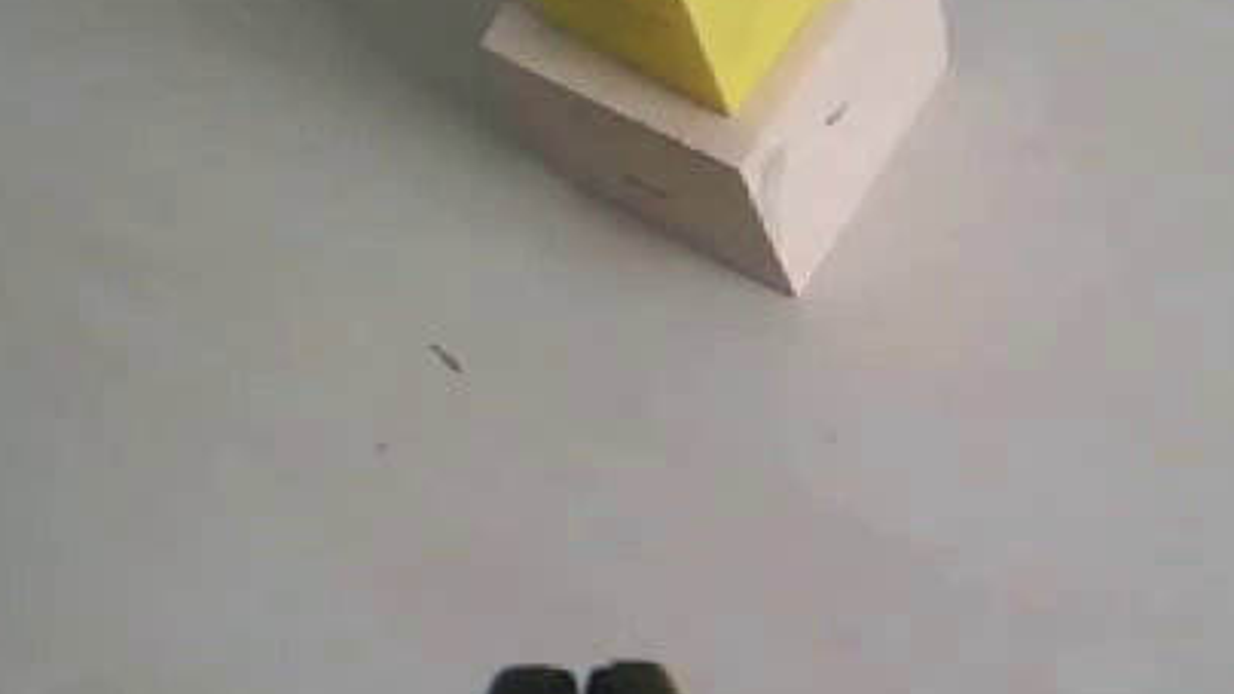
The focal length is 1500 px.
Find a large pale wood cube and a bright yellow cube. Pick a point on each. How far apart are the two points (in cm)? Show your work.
Large pale wood cube: at (762, 188), depth ≈ 36.0 cm
Bright yellow cube: at (700, 4), depth ≈ 31.2 cm
Difference across the image ≈ 3.8 cm
Depth difference = 36.0 - 31.2 = 4.8 cm
Distance = sqrt(difference across the image^2 + depth difference^2) = sqrt(3.8^2 + 4.8^2) = 6.1 cm
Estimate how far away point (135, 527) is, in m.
0.462
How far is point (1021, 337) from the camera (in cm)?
39.4
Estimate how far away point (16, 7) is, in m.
0.550
